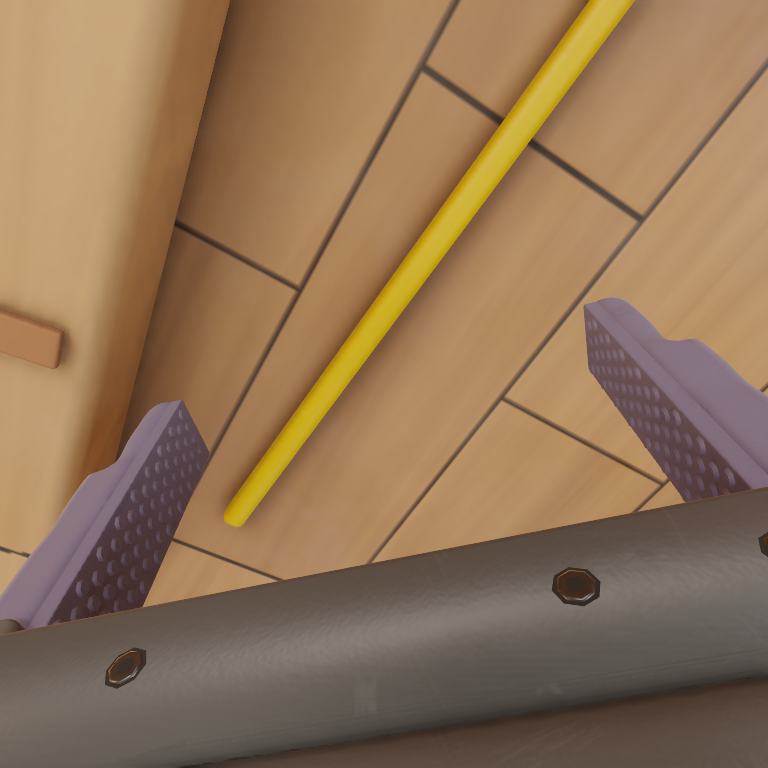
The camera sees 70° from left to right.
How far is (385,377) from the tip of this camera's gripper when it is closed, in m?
0.063

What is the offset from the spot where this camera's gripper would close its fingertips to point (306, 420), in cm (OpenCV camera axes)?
(-3.0, 1.4, 6.1)

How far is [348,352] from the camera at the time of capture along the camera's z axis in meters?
0.200

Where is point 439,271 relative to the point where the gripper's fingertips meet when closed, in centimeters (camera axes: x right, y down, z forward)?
(2.0, -4.0, 4.3)

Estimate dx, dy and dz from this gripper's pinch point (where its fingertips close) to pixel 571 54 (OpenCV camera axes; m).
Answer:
(0.053, -0.093, 0.003)

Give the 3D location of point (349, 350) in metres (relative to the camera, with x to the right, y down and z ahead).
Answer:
(-0.013, -0.012, 0.200)

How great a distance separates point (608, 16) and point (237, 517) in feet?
0.720

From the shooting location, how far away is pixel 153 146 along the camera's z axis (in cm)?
13.4

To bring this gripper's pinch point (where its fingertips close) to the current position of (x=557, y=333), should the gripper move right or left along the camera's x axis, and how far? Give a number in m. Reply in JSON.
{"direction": "right", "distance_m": 0.066}

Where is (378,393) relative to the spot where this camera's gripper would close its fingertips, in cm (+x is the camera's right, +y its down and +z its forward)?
(-0.2, 0.4, 6.7)

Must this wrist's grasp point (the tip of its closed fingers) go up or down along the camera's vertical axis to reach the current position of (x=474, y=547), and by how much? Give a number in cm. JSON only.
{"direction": "down", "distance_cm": 1.9}

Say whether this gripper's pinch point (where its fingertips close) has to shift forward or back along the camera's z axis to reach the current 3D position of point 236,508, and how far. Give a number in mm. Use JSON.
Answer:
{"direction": "forward", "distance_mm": 82}

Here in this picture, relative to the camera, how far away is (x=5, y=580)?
196mm

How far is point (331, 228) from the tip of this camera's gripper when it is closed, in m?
0.066

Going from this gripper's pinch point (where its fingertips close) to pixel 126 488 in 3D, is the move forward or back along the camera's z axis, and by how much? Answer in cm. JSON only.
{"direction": "back", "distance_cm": 3.2}

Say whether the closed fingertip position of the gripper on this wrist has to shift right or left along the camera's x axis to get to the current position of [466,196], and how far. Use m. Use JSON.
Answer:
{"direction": "right", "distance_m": 0.026}

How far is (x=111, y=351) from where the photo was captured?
162 mm

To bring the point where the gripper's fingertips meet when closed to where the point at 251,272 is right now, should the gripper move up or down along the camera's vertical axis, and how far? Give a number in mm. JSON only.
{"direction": "up", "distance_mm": 39}
